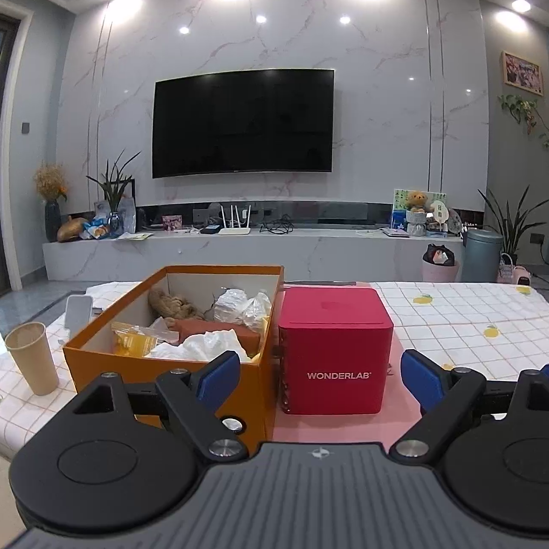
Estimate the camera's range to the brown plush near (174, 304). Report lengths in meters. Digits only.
0.440
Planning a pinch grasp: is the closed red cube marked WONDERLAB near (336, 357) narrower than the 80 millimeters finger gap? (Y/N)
N.
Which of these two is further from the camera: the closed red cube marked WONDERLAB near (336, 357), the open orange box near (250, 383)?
closed red cube marked WONDERLAB
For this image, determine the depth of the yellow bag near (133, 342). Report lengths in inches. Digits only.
11.7
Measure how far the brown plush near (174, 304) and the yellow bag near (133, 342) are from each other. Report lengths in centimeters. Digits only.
14.6
